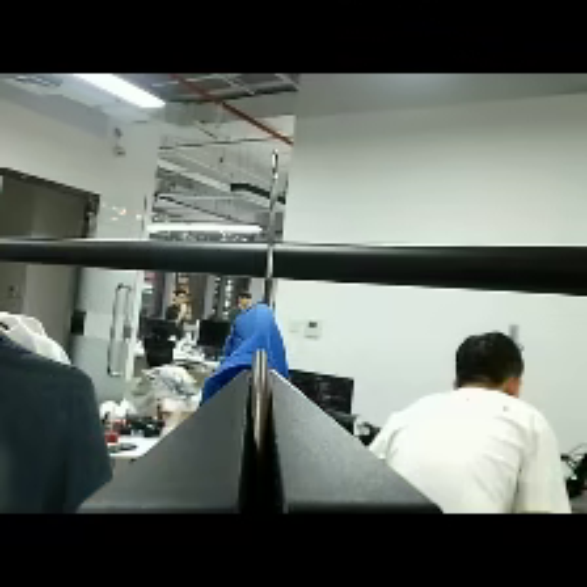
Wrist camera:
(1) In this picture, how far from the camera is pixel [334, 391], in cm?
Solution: Approx. 230 centimeters
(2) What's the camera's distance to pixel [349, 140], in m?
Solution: Approx. 2.76 meters
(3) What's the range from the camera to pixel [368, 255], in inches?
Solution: Approx. 14 inches
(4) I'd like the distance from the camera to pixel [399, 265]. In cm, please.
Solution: Approx. 35 centimeters
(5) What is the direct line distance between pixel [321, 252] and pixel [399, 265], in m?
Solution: Approx. 0.06 meters
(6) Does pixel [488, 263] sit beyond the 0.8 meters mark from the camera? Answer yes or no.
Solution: No
